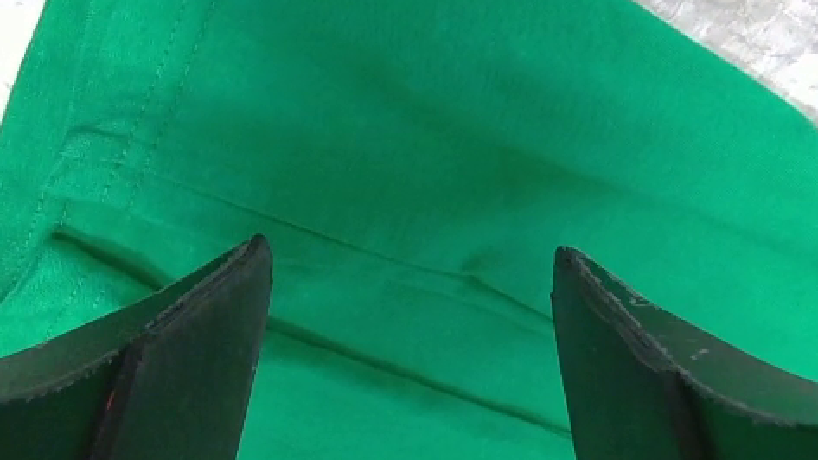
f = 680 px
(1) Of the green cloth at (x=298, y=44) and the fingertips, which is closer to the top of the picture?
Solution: the green cloth at (x=298, y=44)
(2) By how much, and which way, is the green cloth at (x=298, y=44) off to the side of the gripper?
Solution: 2.9 centimetres left
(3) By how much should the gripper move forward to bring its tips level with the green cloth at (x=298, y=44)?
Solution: 5.0 centimetres
